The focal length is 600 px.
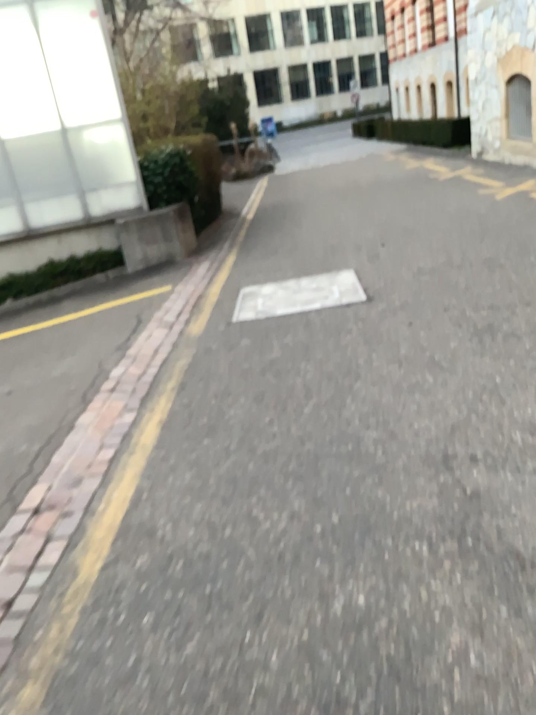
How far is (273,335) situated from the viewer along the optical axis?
171 inches

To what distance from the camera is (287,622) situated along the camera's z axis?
5.96 ft

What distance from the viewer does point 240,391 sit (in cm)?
356

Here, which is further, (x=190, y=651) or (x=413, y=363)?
(x=413, y=363)

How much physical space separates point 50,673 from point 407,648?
1053 millimetres

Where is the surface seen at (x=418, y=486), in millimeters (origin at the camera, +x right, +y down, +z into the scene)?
(590, 528, 2338)

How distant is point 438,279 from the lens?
486 cm

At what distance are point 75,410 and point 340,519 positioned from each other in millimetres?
2048

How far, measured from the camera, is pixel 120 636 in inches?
74.3

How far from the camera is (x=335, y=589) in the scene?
6.28 feet

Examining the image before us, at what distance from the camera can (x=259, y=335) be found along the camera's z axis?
4402 mm

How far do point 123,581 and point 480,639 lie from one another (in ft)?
3.94

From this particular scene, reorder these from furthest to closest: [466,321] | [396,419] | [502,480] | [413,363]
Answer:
[466,321] → [413,363] → [396,419] → [502,480]

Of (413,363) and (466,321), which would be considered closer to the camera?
(413,363)

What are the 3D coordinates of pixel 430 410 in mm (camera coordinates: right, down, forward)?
(784, 292, 2895)

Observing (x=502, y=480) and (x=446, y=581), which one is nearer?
(x=446, y=581)

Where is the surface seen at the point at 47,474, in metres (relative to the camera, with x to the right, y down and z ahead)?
(-1.08, 0.61, 2.96)

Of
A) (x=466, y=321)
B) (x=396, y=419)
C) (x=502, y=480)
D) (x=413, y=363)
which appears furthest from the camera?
(x=466, y=321)

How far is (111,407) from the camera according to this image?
363 cm

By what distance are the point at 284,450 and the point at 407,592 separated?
106 centimetres

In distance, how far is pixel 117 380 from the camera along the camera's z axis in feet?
13.3

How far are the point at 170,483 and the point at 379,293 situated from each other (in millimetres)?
2673

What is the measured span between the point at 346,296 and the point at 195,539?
2958 mm
